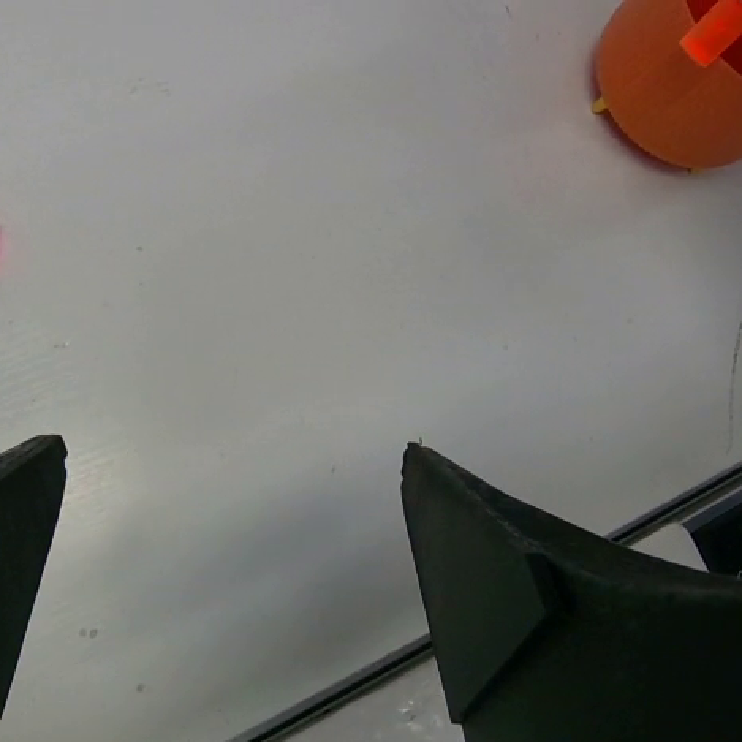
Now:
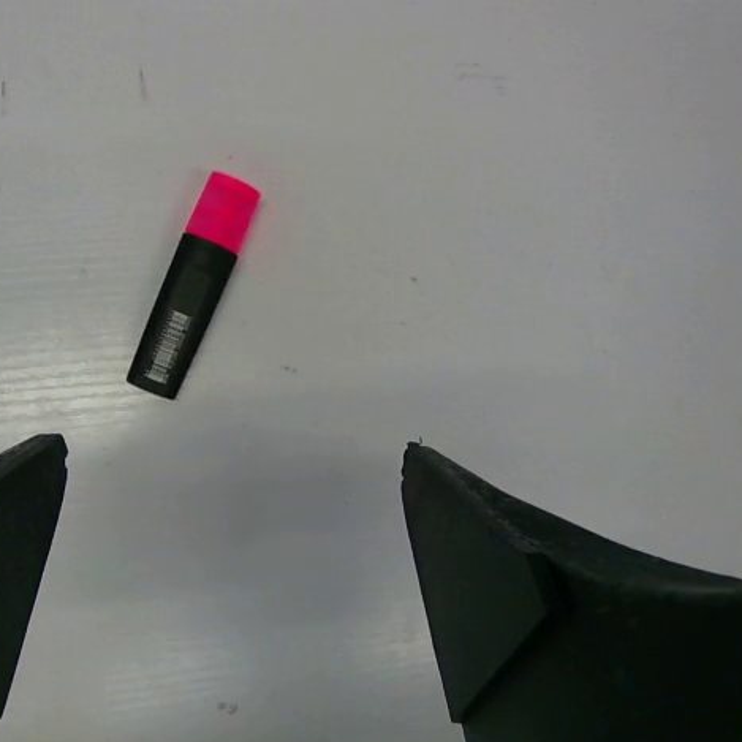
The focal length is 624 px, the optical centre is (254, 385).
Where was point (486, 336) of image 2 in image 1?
[211, 273]
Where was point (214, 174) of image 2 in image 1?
out of view
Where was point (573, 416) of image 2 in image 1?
[303, 313]
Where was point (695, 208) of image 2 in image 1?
[348, 133]
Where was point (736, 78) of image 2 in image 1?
[346, 36]
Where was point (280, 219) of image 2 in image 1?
[17, 235]
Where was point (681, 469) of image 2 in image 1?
[403, 327]
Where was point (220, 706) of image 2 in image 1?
[80, 629]
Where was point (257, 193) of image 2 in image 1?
out of view
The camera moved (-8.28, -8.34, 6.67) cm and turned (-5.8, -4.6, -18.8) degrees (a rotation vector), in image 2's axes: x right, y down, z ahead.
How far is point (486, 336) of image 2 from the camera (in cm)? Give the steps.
Same point in image 1: (211, 273)
Lens distortion: small
Corrected for the turn = (211, 273) rotated by (5.8, 4.6, 18.8) degrees = (310, 208)
Parallax in x = 310 - 486 = -176 px
Pixels from centre = 310 - 254 = 56 px
Depth = (focal length · move right - pixels from centre · move ahead) / parallax = (624 · (-8.28) - 56 · 6.67) / (-176) = (-5166.72 - 373.52) / (-176) = -5540.24 / (-176) = 31.5 cm
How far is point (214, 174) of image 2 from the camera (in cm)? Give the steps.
Same point in image 1: out of view, so can't triangulate
Estimated depth ≈ 28.4 cm
